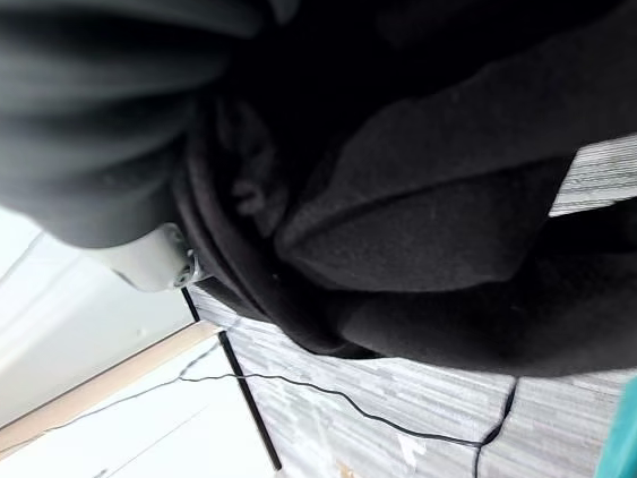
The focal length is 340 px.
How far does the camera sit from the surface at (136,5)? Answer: 0.051 meters
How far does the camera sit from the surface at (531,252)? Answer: 0.063 meters
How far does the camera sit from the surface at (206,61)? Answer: 0.063 meters
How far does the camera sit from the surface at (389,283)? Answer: 0.068 meters
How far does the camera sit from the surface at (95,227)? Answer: 0.080 meters
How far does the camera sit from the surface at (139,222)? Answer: 0.083 meters
